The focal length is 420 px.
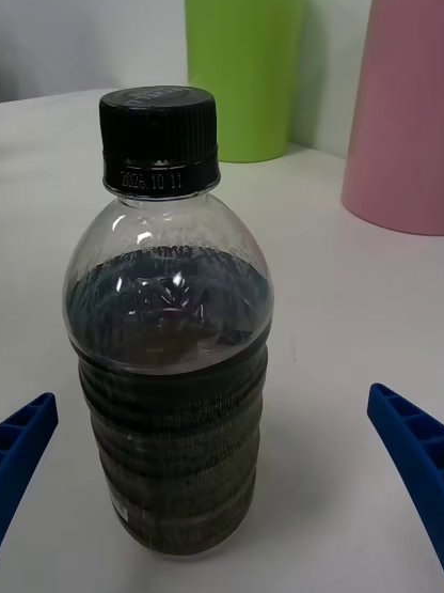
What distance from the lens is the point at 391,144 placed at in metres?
0.40

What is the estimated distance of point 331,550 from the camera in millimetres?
189

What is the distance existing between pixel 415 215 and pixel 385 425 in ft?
1.11

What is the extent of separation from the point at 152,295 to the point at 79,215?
375mm

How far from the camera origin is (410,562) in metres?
0.19

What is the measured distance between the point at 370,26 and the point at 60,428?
1.384ft

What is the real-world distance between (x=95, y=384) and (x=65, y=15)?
1243mm

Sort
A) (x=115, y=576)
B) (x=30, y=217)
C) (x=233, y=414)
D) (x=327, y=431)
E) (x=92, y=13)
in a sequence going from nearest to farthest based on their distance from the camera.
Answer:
(x=233, y=414), (x=115, y=576), (x=327, y=431), (x=30, y=217), (x=92, y=13)

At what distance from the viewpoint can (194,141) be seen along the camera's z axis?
103 mm

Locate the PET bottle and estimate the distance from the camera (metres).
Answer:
[167,365], 0.115 metres

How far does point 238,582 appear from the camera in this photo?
17.8 cm

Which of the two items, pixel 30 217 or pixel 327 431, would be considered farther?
pixel 30 217

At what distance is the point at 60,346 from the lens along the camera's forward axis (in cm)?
28.9

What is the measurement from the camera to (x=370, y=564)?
18.5 centimetres

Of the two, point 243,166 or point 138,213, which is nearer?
point 138,213

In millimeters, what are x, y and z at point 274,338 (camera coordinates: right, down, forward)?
(37, 29, 301)

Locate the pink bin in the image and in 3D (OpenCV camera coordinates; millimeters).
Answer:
[412,97], at (167, -174, 364)

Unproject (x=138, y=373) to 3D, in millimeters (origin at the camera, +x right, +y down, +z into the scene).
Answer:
(-23, 21, 116)

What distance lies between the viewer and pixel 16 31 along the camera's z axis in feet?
4.31
